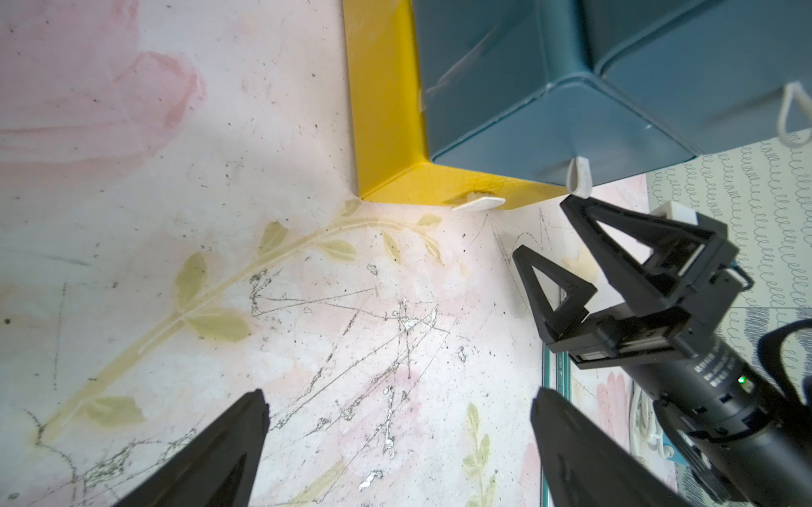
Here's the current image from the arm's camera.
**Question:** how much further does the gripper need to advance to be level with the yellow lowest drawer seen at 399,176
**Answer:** 10.1 cm

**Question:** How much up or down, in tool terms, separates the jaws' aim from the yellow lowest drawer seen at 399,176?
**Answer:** 4.8 cm up

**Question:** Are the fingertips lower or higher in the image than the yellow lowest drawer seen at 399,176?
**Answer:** lower

